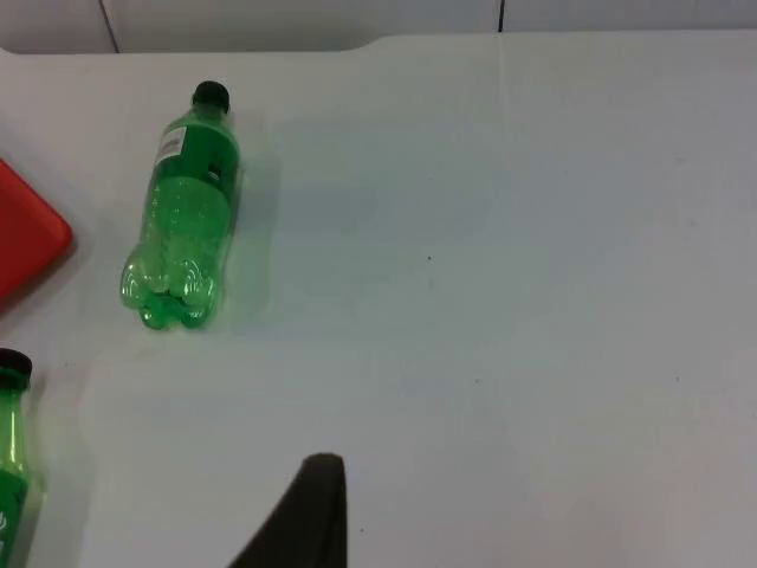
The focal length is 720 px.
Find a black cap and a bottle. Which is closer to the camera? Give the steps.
Black cap: at (208, 94), depth ≈ 59.9 cm
Bottle: at (174, 265), depth ≈ 47.2 cm
Compare the depths: 47.2 < 59.9
Closer to the camera: bottle
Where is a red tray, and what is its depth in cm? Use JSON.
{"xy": [36, 236], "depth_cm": 55.1}
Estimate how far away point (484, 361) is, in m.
0.469
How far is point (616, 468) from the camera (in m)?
0.419
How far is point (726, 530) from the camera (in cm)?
39.3
